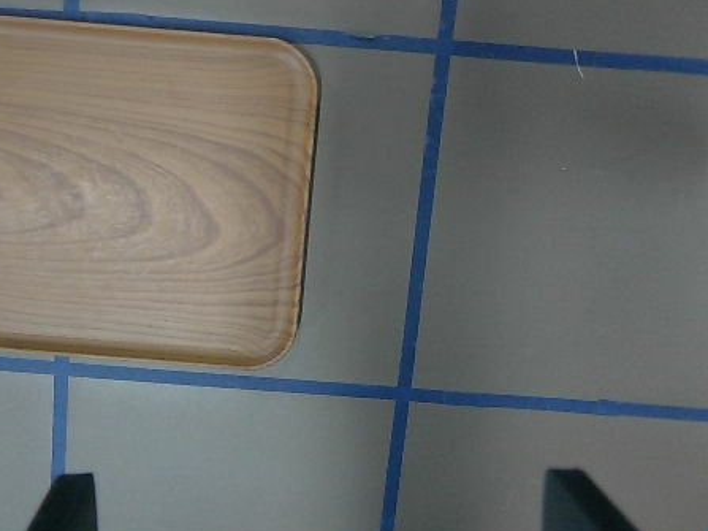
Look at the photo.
In the gripper's camera frame, the direction toward the tray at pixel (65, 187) is up.
Measured along the approach axis, the fingertips are short of the tray by 33.8 cm.
For alignment with the tray, the direction of travel is left.
